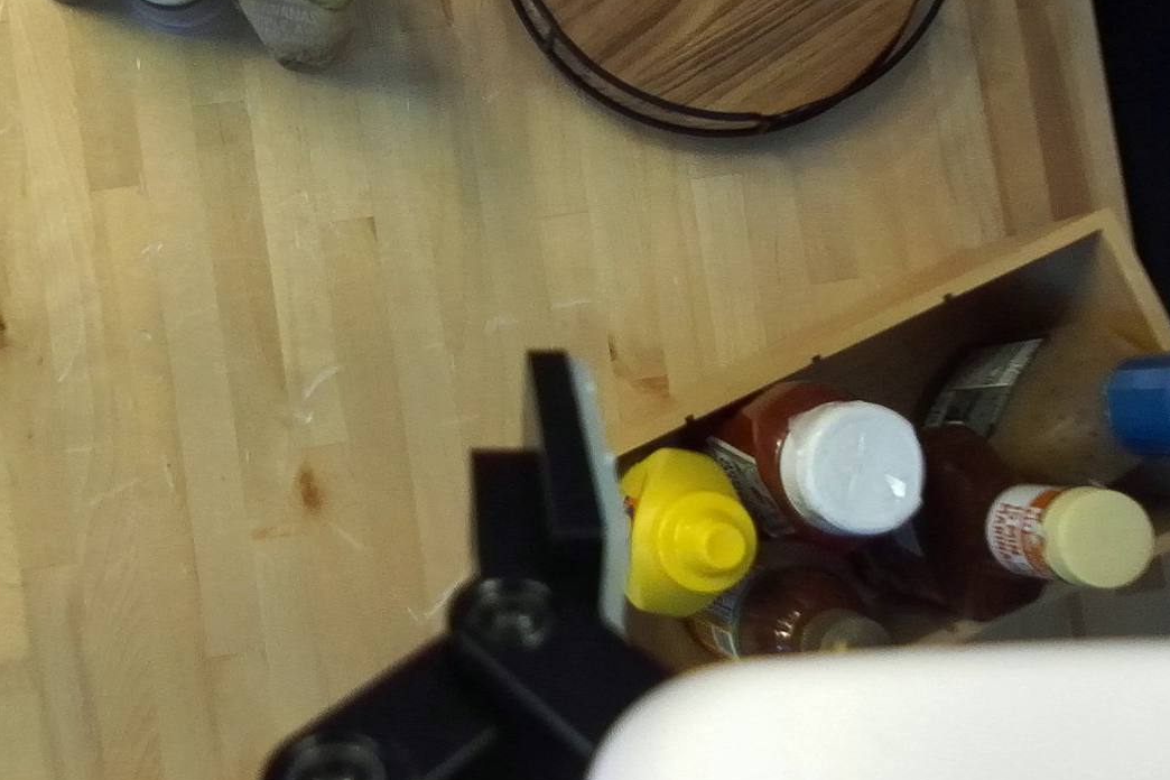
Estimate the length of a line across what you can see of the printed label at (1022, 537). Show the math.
Actual span ~ 3.4 cm
Edges: (1020, 574), (1026, 485)
Span in the image = sqrt((1026 - 1020)**2 + (574 - 485)**2) = 89 px
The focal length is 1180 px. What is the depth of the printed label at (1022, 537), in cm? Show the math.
Depth = focal length * actual span / span in the image = 1180 * 3.4 / 89 = 45.1 cm
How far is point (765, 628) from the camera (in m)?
0.50
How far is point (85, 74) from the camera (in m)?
0.60
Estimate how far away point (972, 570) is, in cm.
47.9
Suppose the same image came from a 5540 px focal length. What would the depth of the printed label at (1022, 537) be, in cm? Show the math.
Depth = focal length * actual span / span in the image = 5540 * 3.4 / 89 = 211.6 cm
